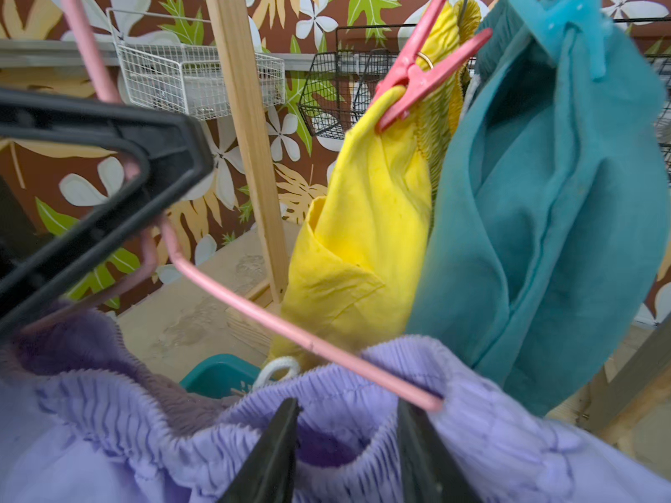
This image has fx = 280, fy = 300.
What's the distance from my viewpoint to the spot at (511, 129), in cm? Roughly 10.5cm
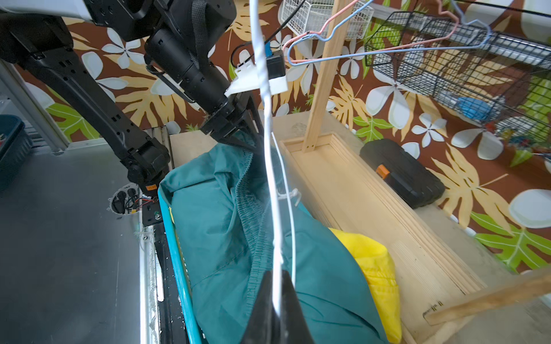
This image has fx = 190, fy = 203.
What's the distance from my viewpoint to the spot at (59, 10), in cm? Roughly 25.3cm
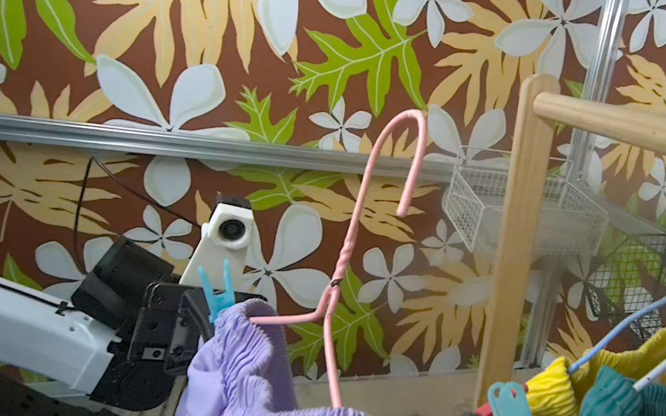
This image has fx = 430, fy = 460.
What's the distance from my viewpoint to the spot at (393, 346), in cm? Roughly 93.2cm
